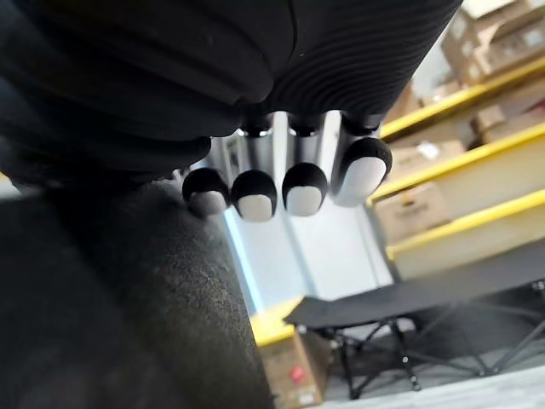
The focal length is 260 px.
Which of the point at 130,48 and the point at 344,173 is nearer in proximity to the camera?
the point at 130,48

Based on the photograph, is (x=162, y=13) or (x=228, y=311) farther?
(x=228, y=311)

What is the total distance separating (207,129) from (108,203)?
34 millimetres

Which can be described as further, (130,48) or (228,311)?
(228,311)

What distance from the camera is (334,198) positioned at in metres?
0.111

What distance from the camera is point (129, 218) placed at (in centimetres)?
7.1

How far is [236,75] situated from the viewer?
0.051 meters

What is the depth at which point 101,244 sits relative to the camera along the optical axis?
0.062m

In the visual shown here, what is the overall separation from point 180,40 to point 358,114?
5.7cm

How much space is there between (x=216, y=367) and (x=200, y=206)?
0.165ft

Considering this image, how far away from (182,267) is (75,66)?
5.1 centimetres

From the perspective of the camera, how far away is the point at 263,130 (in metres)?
0.092

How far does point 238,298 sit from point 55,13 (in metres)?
0.080

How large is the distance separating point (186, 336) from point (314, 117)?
7.3 centimetres

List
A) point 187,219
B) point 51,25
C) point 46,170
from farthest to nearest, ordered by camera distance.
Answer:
point 187,219 > point 46,170 > point 51,25

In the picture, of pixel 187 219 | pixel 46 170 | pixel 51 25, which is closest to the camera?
pixel 51 25

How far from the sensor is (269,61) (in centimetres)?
5.4

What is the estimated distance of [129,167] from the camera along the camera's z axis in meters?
0.064

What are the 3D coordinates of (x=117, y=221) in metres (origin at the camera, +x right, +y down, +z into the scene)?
(-0.039, 0.002, 0.069)

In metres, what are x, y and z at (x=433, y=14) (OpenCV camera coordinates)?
(0.028, -0.034, 0.043)

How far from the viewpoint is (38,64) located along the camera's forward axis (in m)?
0.042

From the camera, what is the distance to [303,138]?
9.4 cm

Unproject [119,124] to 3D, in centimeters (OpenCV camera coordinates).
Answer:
(-3.0, -1.9, 5.3)
